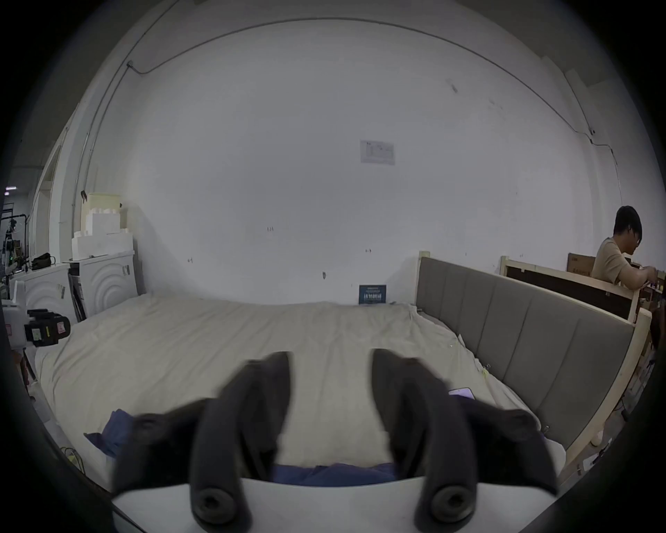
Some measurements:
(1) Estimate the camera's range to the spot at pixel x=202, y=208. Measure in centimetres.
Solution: 112.5
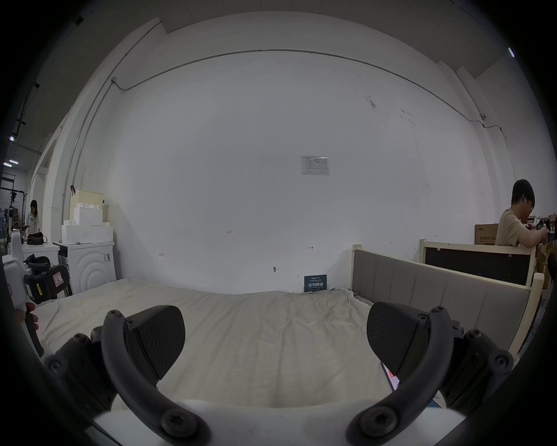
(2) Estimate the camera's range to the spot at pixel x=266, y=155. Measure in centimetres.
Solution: 122.2
